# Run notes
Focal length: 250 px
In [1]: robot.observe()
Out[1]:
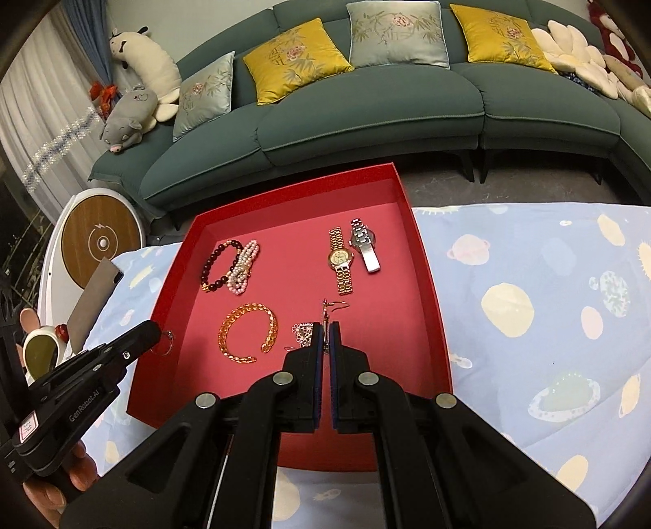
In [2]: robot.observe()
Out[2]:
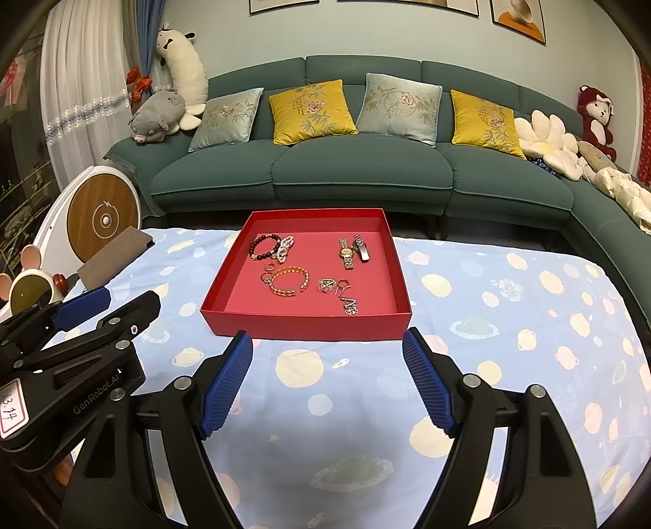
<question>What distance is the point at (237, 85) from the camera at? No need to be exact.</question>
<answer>Maybe 126 centimeters.</answer>
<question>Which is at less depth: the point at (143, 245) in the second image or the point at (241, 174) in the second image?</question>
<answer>The point at (143, 245) in the second image is the nearer one.</answer>
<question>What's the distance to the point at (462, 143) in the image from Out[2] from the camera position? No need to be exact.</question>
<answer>Around 101 centimeters.</answer>
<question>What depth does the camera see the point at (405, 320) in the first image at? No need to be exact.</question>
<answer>Its depth is about 18 centimeters.</answer>
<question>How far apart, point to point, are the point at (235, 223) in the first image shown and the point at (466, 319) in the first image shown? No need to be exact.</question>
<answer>The distance is about 26 centimeters.</answer>
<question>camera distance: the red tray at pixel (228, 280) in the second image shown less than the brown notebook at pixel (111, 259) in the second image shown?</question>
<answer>yes</answer>
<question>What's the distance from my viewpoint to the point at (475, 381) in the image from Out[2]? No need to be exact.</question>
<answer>Depth: 6 centimeters.</answer>
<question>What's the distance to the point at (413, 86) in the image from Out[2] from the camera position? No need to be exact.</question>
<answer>About 100 centimeters from the camera.</answer>
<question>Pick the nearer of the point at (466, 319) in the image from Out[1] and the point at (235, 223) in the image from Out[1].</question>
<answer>It's the point at (466, 319) in the image from Out[1].</answer>
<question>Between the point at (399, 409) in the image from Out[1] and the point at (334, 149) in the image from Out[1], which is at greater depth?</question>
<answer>The point at (334, 149) in the image from Out[1] is farther.</answer>
